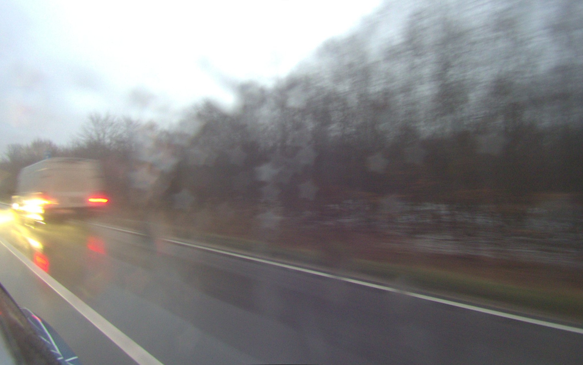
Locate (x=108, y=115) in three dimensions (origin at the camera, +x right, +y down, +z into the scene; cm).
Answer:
(-2338, -847, 3977)

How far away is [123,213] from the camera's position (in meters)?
10.8

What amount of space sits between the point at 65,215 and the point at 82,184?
1.12 m

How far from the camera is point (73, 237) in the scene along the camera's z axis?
9.59m

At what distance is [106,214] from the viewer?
10601 millimetres

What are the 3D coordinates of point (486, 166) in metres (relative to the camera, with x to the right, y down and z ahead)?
(6.99, -0.50, 10.59)

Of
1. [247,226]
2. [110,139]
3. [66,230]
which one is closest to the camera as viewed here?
[66,230]

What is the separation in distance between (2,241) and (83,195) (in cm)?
241

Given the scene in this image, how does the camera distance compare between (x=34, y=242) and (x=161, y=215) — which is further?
(x=161, y=215)

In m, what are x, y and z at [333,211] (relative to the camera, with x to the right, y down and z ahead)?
(2.08, 1.32, 13.53)

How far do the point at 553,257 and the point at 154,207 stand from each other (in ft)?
87.2

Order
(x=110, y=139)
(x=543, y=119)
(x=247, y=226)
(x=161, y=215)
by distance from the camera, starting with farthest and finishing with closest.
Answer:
(x=110, y=139)
(x=161, y=215)
(x=247, y=226)
(x=543, y=119)

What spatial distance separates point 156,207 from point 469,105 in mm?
24201

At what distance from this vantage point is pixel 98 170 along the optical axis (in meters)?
10.4

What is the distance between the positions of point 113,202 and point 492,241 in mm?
17765

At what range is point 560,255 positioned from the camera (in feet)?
35.0

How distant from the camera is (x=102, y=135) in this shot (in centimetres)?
4059

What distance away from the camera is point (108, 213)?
1049cm

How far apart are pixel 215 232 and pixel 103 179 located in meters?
7.15

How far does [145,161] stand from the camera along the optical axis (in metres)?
36.0

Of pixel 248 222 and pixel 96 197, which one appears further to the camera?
pixel 248 222

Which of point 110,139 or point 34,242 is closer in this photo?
point 34,242

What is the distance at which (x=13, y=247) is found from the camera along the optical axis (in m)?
7.97
